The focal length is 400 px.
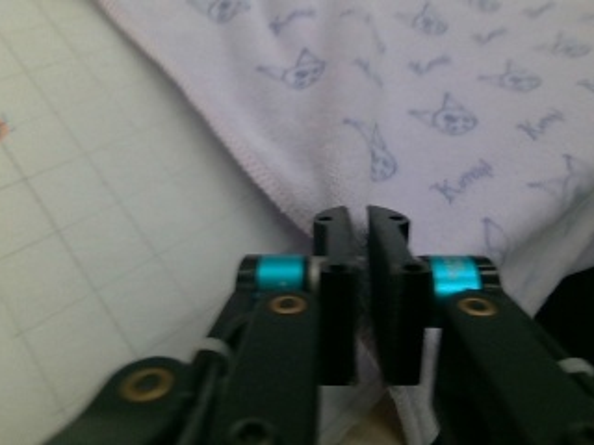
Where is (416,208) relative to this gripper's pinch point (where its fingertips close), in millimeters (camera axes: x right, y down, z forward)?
(25, -12, 21)

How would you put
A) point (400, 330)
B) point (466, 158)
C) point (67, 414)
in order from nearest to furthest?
point (400, 330)
point (67, 414)
point (466, 158)

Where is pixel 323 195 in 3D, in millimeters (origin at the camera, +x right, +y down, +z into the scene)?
(8, -8, 123)

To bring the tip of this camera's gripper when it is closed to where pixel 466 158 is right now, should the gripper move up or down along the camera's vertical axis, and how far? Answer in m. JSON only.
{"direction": "up", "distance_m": 0.033}

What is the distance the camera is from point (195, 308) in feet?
0.40

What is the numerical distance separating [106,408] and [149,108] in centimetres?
13.1

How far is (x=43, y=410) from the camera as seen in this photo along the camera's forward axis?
10.3 centimetres

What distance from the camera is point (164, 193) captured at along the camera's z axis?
0.14m

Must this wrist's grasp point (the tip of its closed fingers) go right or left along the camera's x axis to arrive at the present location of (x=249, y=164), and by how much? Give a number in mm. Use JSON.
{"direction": "left", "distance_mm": 31}

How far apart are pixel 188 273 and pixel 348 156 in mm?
62

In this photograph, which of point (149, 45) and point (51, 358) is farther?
point (149, 45)

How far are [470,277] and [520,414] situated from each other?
3.4 centimetres

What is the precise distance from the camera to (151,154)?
148mm

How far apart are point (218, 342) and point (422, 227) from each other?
83mm

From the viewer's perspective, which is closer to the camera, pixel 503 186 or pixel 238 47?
pixel 503 186

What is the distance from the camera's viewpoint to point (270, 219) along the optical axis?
137 millimetres

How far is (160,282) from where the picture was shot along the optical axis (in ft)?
0.41

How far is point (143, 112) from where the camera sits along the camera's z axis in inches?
6.20

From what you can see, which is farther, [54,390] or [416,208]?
[416,208]

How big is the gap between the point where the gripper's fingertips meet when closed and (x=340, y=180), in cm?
2.2

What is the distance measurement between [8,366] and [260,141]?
3.78 inches

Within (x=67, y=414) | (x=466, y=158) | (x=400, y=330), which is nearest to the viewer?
(x=400, y=330)

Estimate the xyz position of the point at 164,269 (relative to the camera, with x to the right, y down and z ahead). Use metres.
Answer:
(-0.041, 0.015, 0.127)

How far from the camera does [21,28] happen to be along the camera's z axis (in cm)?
17.0

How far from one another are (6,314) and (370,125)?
127mm

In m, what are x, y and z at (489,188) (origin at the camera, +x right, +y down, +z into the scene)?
(0.071, -0.013, 0.144)

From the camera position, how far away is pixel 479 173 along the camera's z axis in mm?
150
